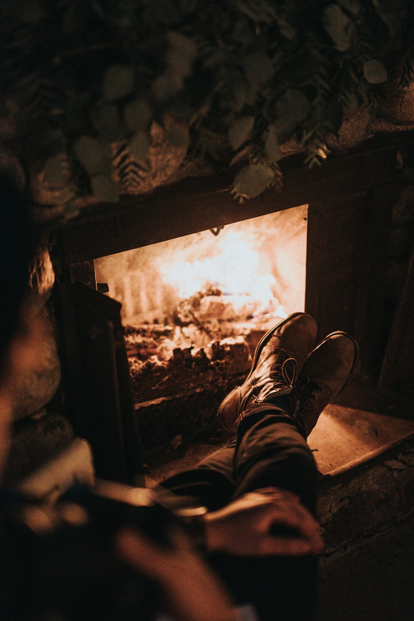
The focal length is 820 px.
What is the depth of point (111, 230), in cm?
134.1
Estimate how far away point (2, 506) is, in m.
0.98
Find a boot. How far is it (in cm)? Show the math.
Position in the image: (272, 367)
Edges: (223, 427), (311, 317)
Apparent size = √((311 − 223)² + (427 − 317)²) = 141 px
True size ≈ 26.5 cm
Depth = focal length × true size / apparent size = 820 × 26.5 / 141 = 154.1 cm
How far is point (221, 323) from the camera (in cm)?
184.4
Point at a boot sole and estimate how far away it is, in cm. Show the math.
Position in the image: (254, 362)
Edges: (218, 421), (298, 311)
Apparent size = √((298 − 218)² + (421 − 311)²) = 136 px
True size ≈ 26.5 cm
Depth = focal length × true size / apparent size = 820 × 26.5 / 136 = 159.8 cm
